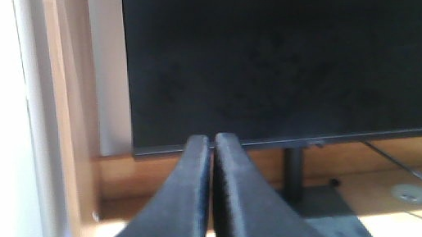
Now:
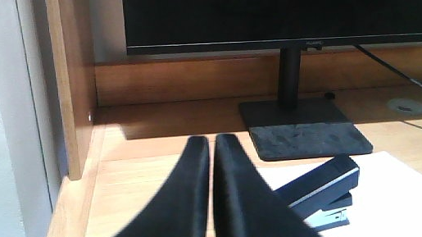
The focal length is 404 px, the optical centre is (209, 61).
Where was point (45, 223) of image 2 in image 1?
out of view
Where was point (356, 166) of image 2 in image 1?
out of view
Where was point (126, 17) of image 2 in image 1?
[133, 124]
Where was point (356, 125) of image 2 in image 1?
[361, 219]
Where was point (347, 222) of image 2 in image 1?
out of view
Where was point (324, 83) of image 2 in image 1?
[327, 167]
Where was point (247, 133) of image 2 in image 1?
hidden
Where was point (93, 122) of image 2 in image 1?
[99, 222]
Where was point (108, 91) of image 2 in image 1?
[114, 184]
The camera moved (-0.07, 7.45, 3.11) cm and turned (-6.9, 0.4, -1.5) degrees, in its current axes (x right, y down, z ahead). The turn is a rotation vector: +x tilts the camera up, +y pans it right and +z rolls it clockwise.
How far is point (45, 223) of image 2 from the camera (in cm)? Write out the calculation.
Same point in image 1: out of view, so can't triangulate
Depth ≈ 62.3 cm
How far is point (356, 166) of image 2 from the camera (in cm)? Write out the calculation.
Same point in image 1: out of view, so can't triangulate
Depth ≈ 42.3 cm
